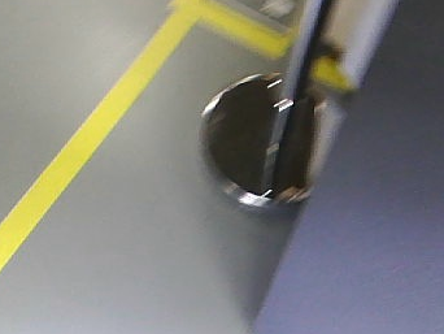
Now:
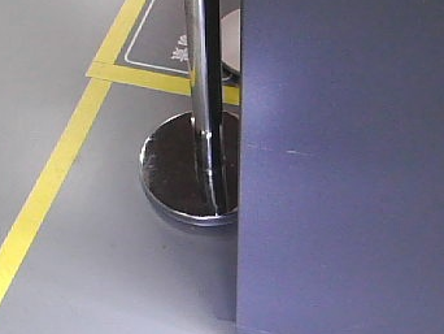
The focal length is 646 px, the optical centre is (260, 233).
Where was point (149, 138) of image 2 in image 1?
[225, 93]
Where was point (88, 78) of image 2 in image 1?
[172, 9]
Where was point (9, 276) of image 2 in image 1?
[41, 210]
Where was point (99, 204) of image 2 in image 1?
[151, 155]
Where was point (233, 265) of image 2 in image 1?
[275, 260]
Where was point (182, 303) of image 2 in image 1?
[213, 288]
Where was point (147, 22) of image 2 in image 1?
out of view
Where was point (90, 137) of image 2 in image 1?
[158, 76]
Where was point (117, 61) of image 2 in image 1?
out of view
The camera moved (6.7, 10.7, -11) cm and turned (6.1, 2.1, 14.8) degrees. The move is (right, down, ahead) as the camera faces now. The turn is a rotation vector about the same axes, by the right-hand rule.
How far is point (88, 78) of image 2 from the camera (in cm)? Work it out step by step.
In image 1: (172, 9)
Lens distortion: small
With the camera's turn undone = (172, 9) rotated by (-6.1, -2.1, -14.8) degrees = (106, 113)
Disparity in y = 113 - 78 = 35 px
Pixels from centre = 113 - 233 = -120 px
Depth = (focal length * move down - pixels from centre * move ahead) / disparity = (646 * 10.7 - (-120) * (-11)) / 35 = (6912.2 - 1320) / 35 = 5592.2 / 35 = 159.8 cm
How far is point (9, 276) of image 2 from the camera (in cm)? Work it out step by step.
In image 1: (41, 210)
Lens distortion: small
With the camera's turn undone = (41, 210) rotated by (-6.1, -2.1, -14.8) degrees = (23, 339)
Disparity in y = 339 - 276 = 63 px
Pixels from centre = 339 - 233 = 106 px
Depth = (focal length * move down - pixels from centre * move ahead) / disparity = (646 * 10.7 - 106 * (-11)) / 63 = (6912.2 - (-1166)) / 63 = 8078.2 / 63 = 128.2 cm
